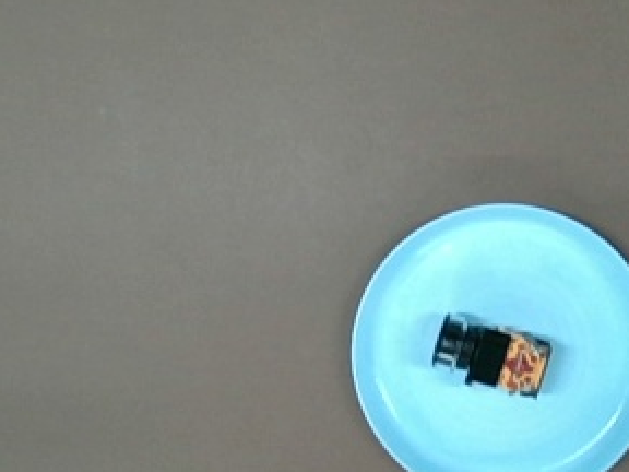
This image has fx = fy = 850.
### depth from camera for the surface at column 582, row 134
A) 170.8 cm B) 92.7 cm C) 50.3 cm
C

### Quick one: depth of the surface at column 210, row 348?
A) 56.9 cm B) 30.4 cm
A

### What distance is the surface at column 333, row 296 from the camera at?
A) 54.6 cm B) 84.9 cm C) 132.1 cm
A

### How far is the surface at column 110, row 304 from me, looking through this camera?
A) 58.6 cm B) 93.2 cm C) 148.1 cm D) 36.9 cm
A

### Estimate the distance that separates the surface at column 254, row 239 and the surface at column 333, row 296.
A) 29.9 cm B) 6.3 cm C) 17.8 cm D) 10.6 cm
B

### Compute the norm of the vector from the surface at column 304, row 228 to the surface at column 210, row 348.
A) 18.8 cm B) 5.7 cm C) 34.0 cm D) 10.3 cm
D

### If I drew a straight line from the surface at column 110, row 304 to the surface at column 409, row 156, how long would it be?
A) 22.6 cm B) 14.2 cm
A

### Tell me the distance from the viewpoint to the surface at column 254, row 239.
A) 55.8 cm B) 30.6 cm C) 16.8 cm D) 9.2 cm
A

